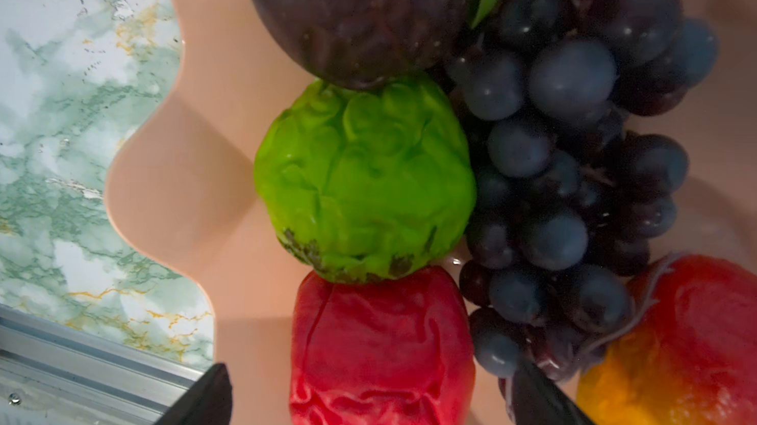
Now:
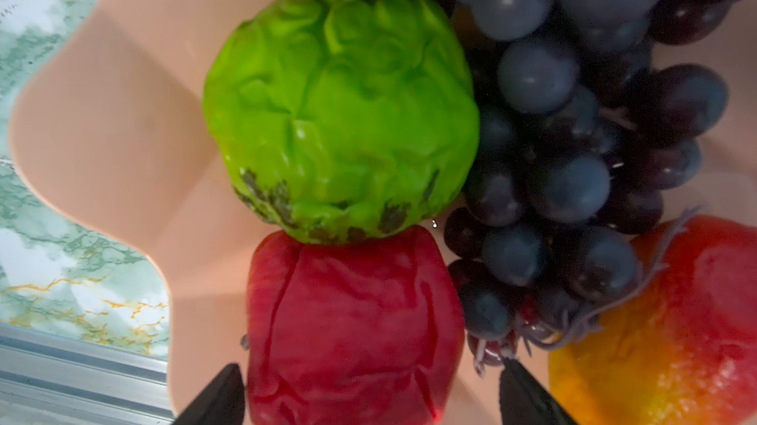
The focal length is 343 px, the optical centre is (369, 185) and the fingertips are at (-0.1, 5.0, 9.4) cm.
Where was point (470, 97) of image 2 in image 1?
[465, 163]
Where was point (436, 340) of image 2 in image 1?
[443, 371]
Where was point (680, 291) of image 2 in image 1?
[669, 326]
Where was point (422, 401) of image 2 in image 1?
[431, 423]
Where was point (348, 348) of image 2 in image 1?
[366, 371]
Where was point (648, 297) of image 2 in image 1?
[644, 335]
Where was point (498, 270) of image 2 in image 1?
[501, 306]
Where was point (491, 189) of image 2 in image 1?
[488, 237]
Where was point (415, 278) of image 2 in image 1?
[425, 315]
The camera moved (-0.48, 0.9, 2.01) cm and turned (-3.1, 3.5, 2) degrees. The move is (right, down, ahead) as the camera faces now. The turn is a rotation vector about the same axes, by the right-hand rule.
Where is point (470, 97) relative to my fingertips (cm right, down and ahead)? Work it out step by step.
Same point in image 1: (465, 163)
Lens distortion: small
Without the rotation = (465, 163) rotated by (3.1, -3.5, -2) degrees = (442, 142)
Disparity in y = 142 - 97 = 45 px
Pixels from centre = 142 - 185 = -43 px
Depth = (focal length * move down - pixels from centre * move ahead) / disparity = (343 * 0.9 - (-43) * 2.01) / 45 = (308.7 - (-86.43)) / 45 = 395.13 / 45 = 8.8 cm
Right of the camera ~ 2.6 cm
Down from the camera ~ -2.1 cm
Offset = (right, down, depth) - fingertips = (2.6, -2.1, 8.8) - (-0.1, 5.0, 9.4) = (2.7, -7.1, -0.6) cm
Between the fingers? no
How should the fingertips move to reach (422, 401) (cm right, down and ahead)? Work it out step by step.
Same point in image 1: (431, 423)
Lens distortion: small
Without the rotation = (431, 423) rotated by (3.1, -3.5, -2) degrees = (415, 393)
Disparity in y = 393 - 401 = -8 px, too small to triangulate
Depth ~ 8.2 cm
Right of the camera ~ 1.2 cm
Down from the camera ~ 4.9 cm
Offset = (right, down, depth) - fingertips = (1.2, 4.9, 8.2) - (-0.1, 5.0, 9.4) = (1.3, -0.1, -1.2) cm
Between the fingers? yes
